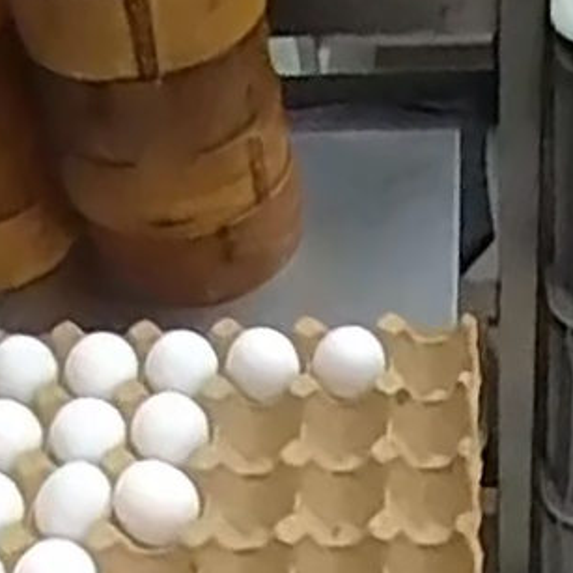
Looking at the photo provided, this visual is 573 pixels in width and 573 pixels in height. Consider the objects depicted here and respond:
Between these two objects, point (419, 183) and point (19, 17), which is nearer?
point (19, 17)

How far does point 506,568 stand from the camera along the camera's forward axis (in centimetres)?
149.3

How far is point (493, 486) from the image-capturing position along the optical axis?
140.2cm

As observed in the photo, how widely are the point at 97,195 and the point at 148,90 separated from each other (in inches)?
4.33

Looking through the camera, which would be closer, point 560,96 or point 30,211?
point 30,211

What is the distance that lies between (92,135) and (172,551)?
25.6cm

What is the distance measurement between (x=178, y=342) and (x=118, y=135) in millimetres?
124

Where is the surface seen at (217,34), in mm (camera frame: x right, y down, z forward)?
(-38, -142, 741)

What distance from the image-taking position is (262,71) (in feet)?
2.617

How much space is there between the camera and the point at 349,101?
4.762ft

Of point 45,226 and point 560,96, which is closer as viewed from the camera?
point 45,226

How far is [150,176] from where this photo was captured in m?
0.768

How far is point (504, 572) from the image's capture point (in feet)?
4.907

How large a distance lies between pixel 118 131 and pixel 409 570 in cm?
30.1

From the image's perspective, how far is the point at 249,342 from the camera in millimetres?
740

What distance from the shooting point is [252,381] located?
750 millimetres

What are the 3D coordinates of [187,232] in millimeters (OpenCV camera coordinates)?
(-59, -32, 792)

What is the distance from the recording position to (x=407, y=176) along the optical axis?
0.944m

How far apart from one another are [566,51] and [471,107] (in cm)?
48.1

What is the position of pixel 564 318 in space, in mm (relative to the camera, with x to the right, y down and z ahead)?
(248, 28, 1124)

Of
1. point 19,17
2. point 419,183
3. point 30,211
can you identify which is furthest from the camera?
point 419,183

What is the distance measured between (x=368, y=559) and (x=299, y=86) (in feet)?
2.928

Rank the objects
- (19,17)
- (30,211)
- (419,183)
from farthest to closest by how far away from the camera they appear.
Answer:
(419,183)
(30,211)
(19,17)
